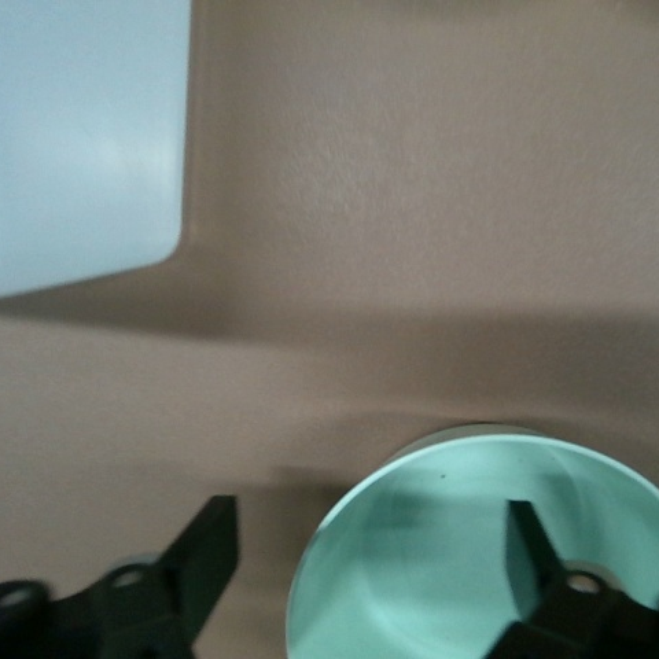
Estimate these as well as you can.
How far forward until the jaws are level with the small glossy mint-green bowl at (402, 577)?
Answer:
The small glossy mint-green bowl at (402, 577): 2.3 centimeters.
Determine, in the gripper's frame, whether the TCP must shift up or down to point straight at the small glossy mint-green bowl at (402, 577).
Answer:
Go down.
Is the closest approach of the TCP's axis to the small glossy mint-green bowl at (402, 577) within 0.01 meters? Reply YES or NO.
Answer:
NO
